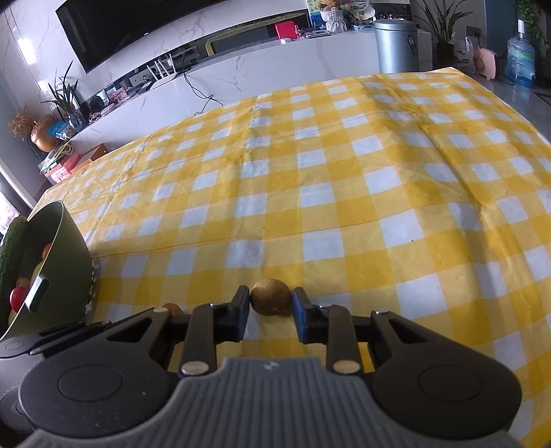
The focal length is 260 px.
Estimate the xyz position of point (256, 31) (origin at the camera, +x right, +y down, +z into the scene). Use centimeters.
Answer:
(-10.4, -134.4, 135.1)

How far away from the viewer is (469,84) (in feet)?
0.989

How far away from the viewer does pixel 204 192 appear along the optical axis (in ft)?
0.913

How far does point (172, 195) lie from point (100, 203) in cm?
16.6

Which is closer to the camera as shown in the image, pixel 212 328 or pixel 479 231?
pixel 212 328

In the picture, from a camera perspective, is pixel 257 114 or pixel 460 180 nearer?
pixel 460 180

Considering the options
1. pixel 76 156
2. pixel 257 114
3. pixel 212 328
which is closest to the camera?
pixel 212 328

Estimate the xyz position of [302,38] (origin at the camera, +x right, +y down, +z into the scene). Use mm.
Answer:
(180, -1148, 1213)

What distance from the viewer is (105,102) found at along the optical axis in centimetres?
161.0

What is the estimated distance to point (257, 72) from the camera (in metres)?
1.349

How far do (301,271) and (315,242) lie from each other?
2.7cm

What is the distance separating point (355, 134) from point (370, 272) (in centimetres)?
17.3

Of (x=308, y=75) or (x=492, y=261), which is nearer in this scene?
(x=492, y=261)

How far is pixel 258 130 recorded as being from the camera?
1.090 ft

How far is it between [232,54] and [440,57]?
139.5cm

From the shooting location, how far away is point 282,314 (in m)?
0.168

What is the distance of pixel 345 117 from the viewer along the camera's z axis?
0.296 metres

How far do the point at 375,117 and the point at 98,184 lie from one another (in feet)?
1.552

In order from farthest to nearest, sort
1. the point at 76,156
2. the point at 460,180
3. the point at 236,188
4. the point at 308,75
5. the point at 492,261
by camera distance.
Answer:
the point at 76,156, the point at 308,75, the point at 236,188, the point at 460,180, the point at 492,261

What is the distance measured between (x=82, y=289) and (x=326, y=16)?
176.4cm

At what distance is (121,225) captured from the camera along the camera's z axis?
28.9 cm

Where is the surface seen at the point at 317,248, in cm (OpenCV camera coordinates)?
(3.5, 1.2, 19.4)

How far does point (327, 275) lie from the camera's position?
6.99 inches
